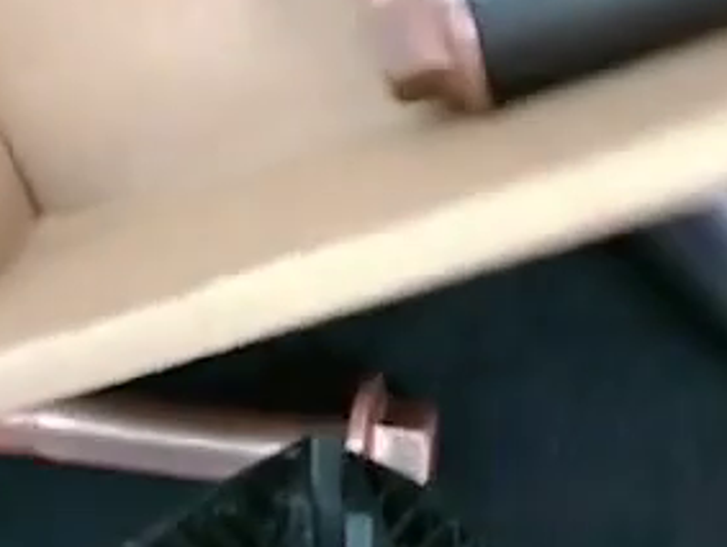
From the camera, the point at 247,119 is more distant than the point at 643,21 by 0.8 inches.
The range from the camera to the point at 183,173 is 5.8 inches.
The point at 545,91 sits 5.0 inches from the camera.
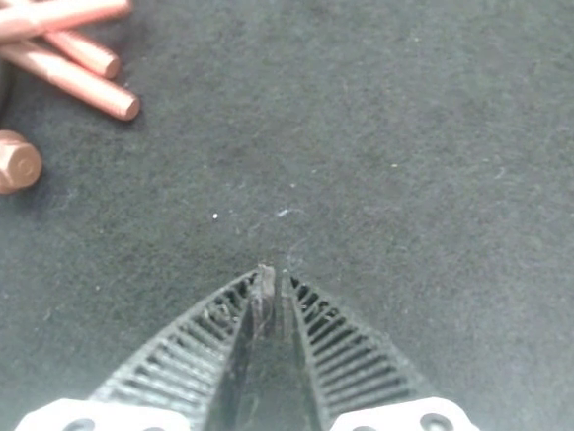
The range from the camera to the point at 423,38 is 5.6 inches.
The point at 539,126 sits 5.3 inches from the camera.
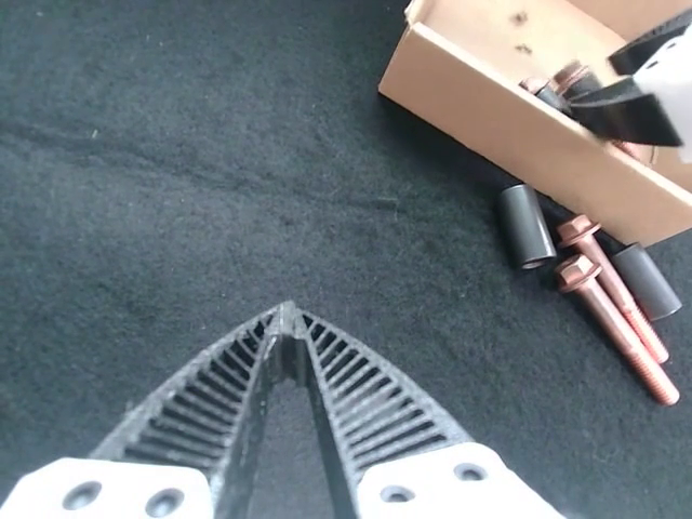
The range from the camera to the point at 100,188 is 6.6 inches.
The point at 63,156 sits 6.6 inches from the camera.
